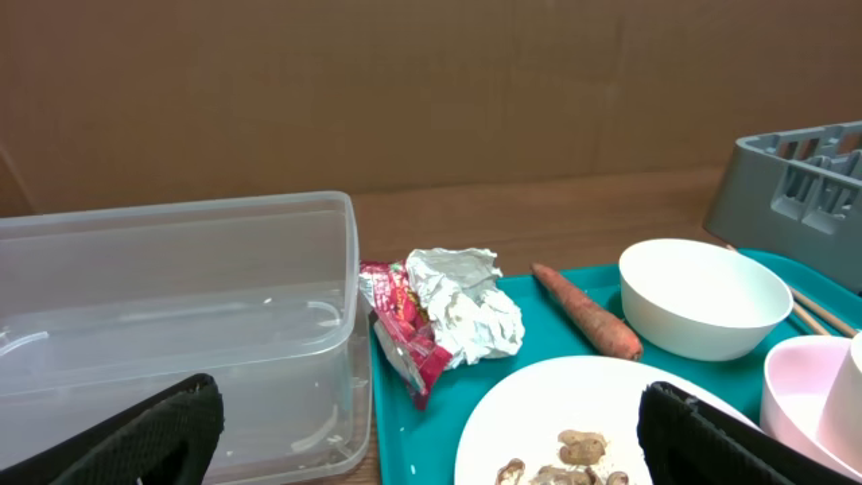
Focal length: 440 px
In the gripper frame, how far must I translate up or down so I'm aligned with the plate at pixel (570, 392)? Down 143 millimetres
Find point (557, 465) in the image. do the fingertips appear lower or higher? Higher
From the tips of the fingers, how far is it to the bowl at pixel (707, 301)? 355 millimetres
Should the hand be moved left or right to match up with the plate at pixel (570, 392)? Right
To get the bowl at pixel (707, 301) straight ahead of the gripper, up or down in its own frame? Down
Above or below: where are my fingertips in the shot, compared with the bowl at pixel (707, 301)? Below
